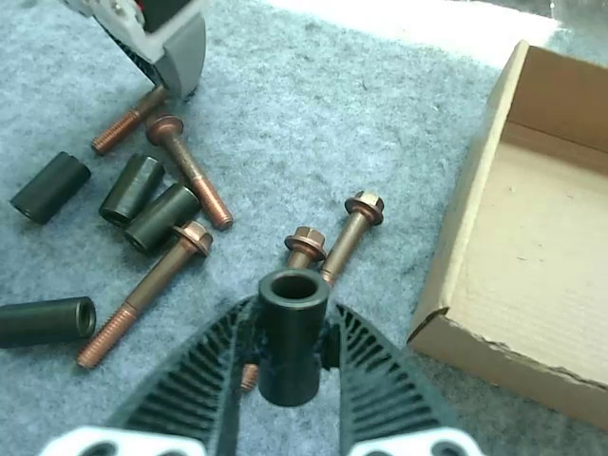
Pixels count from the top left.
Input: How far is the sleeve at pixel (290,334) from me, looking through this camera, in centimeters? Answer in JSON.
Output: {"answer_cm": 10.9}
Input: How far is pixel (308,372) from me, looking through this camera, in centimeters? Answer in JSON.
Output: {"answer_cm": 11.6}
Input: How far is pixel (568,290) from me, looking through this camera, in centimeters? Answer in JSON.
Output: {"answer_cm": 20.2}
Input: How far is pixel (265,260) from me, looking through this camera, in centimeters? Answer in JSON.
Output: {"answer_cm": 20.6}
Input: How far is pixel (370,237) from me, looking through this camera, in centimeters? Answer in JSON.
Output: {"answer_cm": 21.4}
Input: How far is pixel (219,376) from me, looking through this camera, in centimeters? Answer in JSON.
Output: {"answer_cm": 9.3}
